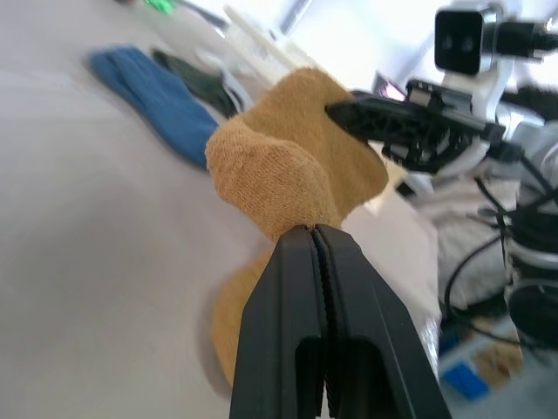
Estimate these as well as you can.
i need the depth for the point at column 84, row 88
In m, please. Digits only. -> 0.297
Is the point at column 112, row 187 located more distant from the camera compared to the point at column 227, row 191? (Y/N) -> Y
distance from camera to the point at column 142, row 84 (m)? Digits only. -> 0.332
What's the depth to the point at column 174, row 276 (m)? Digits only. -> 0.209
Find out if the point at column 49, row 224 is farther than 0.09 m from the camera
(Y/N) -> Y
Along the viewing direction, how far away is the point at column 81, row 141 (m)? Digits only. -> 0.246
